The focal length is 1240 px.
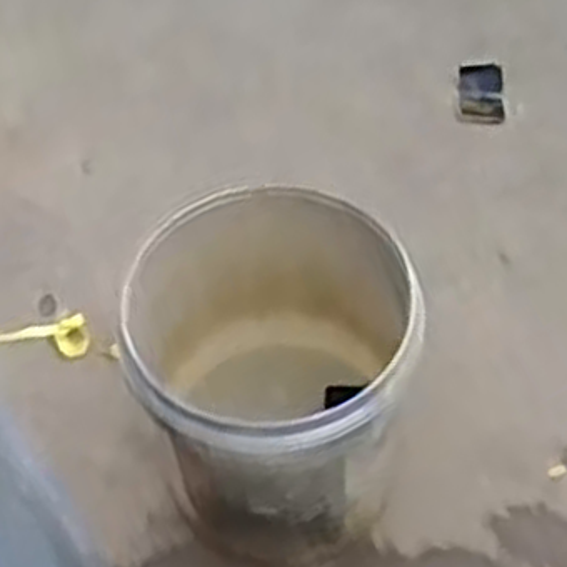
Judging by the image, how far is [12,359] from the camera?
1.623 metres

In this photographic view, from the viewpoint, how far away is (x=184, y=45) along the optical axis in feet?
6.237

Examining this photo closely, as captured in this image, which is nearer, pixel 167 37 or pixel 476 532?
pixel 476 532

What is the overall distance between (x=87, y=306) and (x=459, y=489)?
530mm

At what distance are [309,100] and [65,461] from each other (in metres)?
0.611

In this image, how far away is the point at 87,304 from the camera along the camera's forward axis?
1.622 m

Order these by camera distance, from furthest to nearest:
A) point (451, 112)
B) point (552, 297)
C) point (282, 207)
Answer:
point (451, 112) → point (552, 297) → point (282, 207)

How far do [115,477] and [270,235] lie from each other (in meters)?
0.373

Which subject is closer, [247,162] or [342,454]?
[342,454]

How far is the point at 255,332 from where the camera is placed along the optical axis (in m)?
1.414

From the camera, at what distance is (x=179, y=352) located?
1.398 meters

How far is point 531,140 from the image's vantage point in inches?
71.28

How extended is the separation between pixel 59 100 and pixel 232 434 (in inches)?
31.92

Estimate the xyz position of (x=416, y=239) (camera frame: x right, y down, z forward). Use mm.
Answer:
(180, -60, 1679)

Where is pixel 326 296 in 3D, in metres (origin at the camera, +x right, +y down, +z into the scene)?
(0.048, 0.014, 1.393)

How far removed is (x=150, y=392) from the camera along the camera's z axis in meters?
1.198

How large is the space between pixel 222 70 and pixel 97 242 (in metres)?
0.360

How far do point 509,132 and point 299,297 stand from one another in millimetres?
577

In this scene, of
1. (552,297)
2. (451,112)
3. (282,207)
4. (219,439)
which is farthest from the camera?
(451,112)

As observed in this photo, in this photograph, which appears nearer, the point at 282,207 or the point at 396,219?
the point at 282,207

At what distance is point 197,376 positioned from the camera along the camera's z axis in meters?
1.419

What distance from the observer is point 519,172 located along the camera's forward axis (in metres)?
1.776

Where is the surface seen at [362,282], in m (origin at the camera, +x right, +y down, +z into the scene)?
(0.088, -0.001, 1.380)
